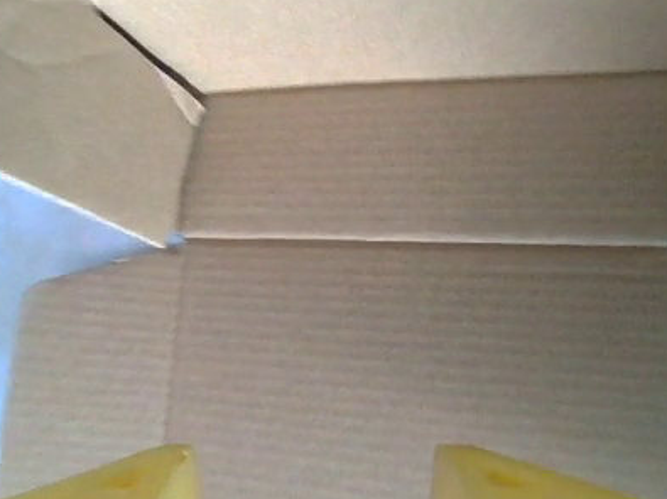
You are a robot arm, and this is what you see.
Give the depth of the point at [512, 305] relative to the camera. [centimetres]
18.3
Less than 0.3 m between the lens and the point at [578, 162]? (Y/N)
Y
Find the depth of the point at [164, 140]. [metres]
0.203
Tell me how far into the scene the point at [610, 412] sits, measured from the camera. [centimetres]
17.3
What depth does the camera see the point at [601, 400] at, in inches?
6.8
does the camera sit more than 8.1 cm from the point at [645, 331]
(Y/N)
Y
